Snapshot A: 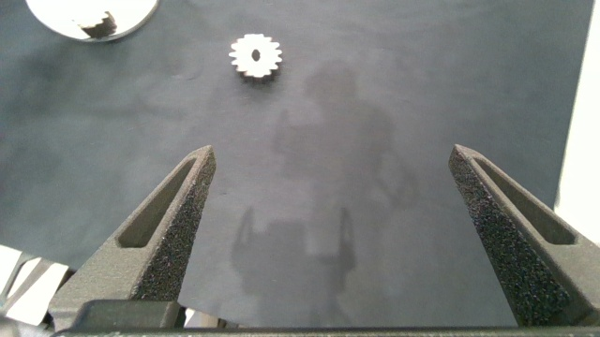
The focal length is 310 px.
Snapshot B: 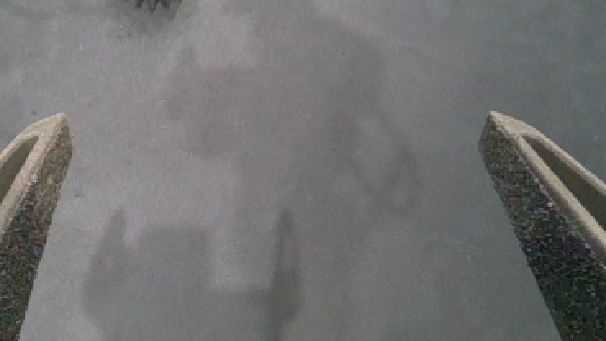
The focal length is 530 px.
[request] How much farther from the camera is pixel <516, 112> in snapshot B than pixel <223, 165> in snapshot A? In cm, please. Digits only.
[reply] 5.1
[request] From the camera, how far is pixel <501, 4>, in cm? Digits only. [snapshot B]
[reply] 38.8
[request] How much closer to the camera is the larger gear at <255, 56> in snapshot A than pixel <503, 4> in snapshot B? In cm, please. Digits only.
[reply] 5.5
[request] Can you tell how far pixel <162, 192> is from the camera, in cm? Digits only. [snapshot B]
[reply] 32.0
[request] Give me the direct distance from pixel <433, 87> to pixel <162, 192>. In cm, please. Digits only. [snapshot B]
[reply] 19.2
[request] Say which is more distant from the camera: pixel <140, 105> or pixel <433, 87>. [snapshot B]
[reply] pixel <433, 87>
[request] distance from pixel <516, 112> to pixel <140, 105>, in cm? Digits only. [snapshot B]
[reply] 25.3
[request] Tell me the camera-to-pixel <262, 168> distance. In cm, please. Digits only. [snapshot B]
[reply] 33.7
